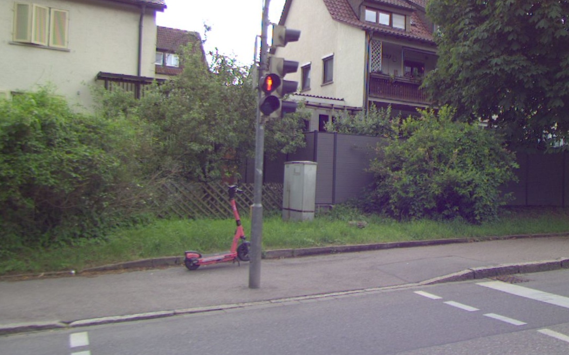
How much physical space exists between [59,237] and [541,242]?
8.82m

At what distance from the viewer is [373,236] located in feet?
33.9

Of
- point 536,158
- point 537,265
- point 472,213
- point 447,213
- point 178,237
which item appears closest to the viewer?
point 537,265

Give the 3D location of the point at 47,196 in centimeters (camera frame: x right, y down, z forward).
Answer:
(-383, 30, 918)

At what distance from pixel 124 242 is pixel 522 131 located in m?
11.2

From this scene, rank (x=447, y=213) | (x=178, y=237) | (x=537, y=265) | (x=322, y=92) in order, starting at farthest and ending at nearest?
(x=322, y=92) > (x=447, y=213) > (x=178, y=237) > (x=537, y=265)

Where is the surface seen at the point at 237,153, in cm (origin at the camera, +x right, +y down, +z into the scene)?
(-150, -76, 1768)

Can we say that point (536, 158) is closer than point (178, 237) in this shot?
No

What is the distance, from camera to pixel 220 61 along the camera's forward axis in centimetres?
1442

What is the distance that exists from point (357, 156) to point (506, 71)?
15.1ft

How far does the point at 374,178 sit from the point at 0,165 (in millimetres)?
8480

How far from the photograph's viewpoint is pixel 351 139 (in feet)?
46.9

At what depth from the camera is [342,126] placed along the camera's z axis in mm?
16414

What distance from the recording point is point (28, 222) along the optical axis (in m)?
9.09

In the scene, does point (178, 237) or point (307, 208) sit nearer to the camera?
point (178, 237)

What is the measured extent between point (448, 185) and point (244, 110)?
19.4ft

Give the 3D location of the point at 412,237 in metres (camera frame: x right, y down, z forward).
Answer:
(2.60, 1.16, 10.57)

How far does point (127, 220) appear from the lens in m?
10.4

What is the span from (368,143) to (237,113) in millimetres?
3576

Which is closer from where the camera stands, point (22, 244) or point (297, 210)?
point (22, 244)

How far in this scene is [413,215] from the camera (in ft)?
40.3

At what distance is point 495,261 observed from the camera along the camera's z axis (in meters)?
8.34

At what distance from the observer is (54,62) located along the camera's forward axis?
19215 millimetres
